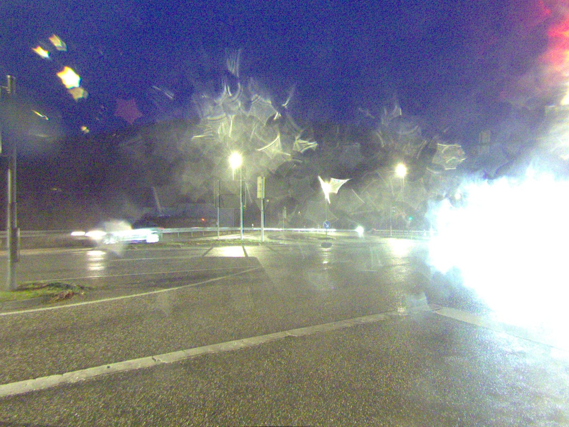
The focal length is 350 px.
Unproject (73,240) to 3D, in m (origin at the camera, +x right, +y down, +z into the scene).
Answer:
(-11.41, 1.41, 18.73)

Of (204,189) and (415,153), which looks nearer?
(204,189)

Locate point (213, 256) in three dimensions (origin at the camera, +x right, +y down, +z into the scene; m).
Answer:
(-2.42, 1.39, 11.86)

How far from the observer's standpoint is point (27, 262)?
383 inches

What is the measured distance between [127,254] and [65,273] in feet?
13.5

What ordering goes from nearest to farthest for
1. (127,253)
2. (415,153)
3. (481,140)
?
(127,253), (481,140), (415,153)

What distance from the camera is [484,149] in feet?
69.1

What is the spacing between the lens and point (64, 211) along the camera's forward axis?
79.9 feet

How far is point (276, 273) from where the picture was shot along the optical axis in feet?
27.9

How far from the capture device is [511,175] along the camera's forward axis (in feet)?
59.8

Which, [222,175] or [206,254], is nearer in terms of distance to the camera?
[206,254]

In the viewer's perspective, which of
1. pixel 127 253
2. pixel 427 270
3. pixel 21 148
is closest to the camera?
pixel 21 148

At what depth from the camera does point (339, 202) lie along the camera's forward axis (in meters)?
25.3

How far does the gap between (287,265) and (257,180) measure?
9962 mm

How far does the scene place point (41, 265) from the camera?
29.6 feet

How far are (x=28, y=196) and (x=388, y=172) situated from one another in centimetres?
2968

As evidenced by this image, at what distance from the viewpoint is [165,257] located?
35.8 ft

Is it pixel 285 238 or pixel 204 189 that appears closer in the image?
pixel 204 189

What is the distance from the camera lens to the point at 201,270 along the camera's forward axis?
28.6ft

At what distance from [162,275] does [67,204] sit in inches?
847

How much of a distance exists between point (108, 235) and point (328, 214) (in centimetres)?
1451

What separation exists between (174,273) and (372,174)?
29.7 meters

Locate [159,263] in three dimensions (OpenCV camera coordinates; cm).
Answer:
(-353, 135, 984)
